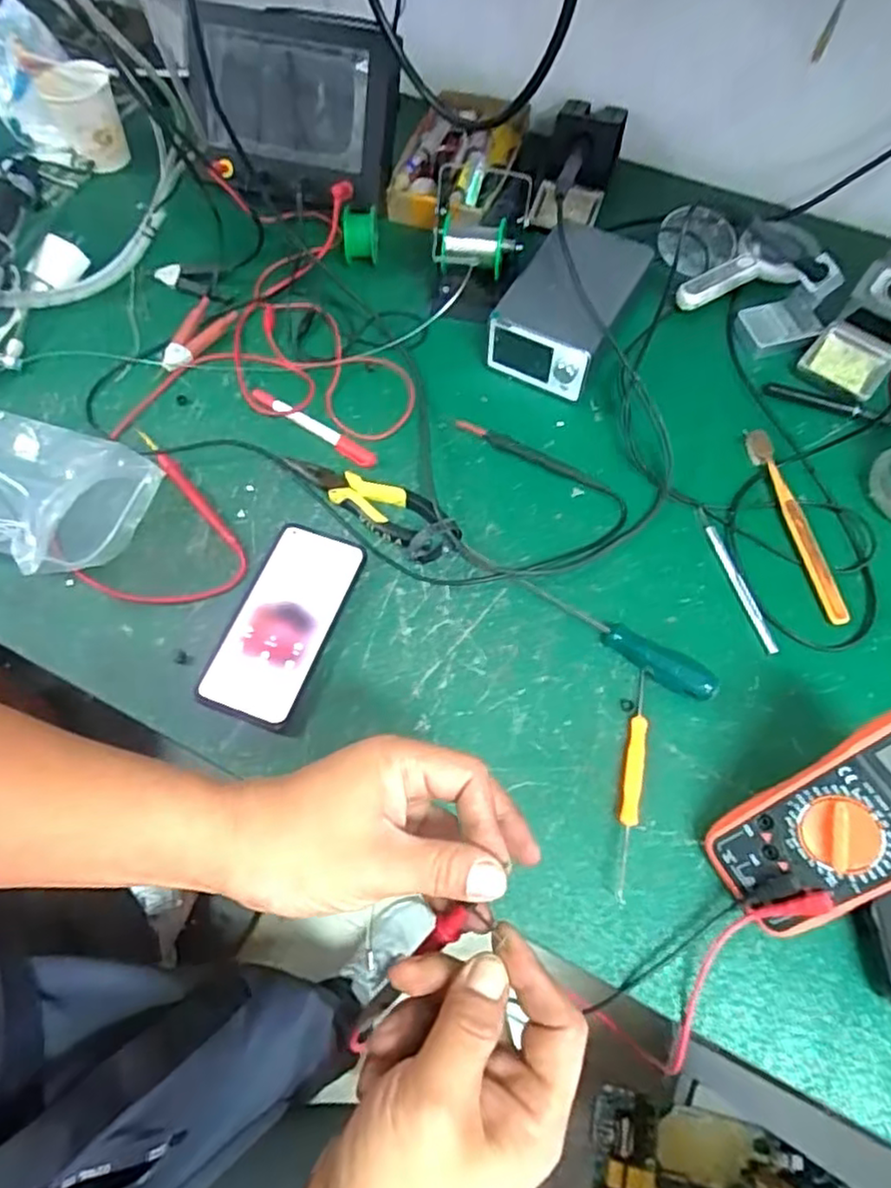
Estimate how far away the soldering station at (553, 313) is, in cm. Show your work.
Opposite edges: (601, 229), (520, 381)
True size across the view ≈ 16.1 cm
Apparent size = sqrt((601 - 520)^2 + (381 - 229)^2) = 172 px
Focal length ≈ 680 px
Distance = focal length * true size / apparent size = 680 * 16.1 / 172 = 63.7 cm
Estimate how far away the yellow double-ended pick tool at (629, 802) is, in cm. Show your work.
Opposite edges: (643, 673), (619, 902)
True size across the view ≈ 16.3 cm
Apparent size = sqrt((643 - 619)^2 + (902 - 673)^2) = 230 px
Distance = focal length * true size / apparent size = 680 * 16.3 / 230 = 48.2 cm
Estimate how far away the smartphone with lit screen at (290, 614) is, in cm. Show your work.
Opposite edges: (325, 535), (237, 716)
True size across the view ≈ 15.7 cm
Apparent size = sqrt((325 - 237)^2 + (716 - 535)^2) = 201 px
Distance = focal length * true size / apparent size = 680 * 15.7 / 201 = 53.1 cm
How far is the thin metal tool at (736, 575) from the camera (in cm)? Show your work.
Opposite edges: (700, 510), (775, 655)
True size across the view ≈ 13.3 cm
Apparent size = sqrt((775 - 700)^2 + (655 - 510)^2) = 163 px
Distance = focal length * true size / apparent size = 680 * 13.3 / 163 = 55.5 cm
